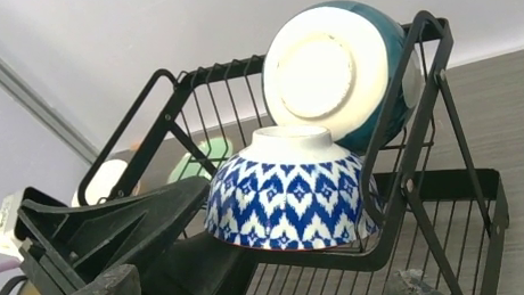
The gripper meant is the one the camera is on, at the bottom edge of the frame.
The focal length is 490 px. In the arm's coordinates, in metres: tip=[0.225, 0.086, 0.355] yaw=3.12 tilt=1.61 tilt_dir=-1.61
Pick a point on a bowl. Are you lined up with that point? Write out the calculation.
Bowl: pixel (289, 197)
Spot straight below the gripper: below the image
Error right in the image ≈ -0.020 m
Error up in the image ≈ 0.103 m
Image right, in the arm's axes = (cos(yaw), sin(yaw)) = (cos(3.12), sin(3.12)) = (-1.000, 0.022)
Image up, in the arm's axes = (-sin(yaw), cos(yaw)) = (-0.022, -1.000)
Move = error right × image right + error up × image up = -0.020 × (-1.000, 0.022) + 0.103 × (-0.022, -1.000) = (0.018, -0.103) m
Target = tip + move = (0.225, 0.086) + (0.018, -0.103) = (0.243, -0.017) m
Length of the move = √(0.018² + (-0.103)²) = 0.105 m
Lined up (within 0.02 m)? 0.105 ≥ 0.02, so no
